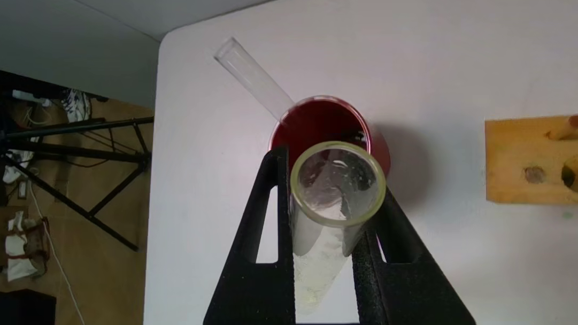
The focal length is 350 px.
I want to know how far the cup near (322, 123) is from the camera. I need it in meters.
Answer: Around 0.291 m.
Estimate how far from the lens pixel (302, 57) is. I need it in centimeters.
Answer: Around 37.7 cm.
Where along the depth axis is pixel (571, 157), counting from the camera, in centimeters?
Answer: Around 18.6 cm.
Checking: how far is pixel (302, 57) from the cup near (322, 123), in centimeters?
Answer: Around 11.9 cm.
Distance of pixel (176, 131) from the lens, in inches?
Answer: Around 17.9 in.
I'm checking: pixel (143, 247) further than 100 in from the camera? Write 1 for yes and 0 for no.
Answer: 0
